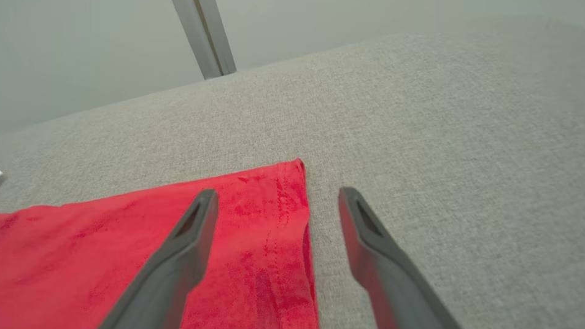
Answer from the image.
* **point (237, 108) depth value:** 0.280 metres
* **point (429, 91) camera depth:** 0.251 metres
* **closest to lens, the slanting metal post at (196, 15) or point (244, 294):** Point (244, 294)
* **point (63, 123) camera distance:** 0.345 metres
